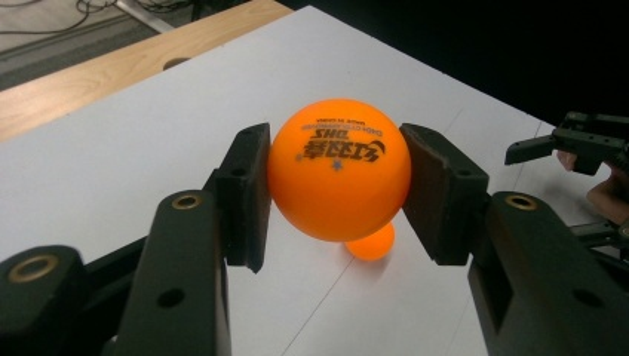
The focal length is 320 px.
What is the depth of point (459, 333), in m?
0.24
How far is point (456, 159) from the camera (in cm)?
8.5
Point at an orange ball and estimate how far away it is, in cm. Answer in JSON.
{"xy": [370, 248], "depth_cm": 24.0}
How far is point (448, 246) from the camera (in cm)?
8.7
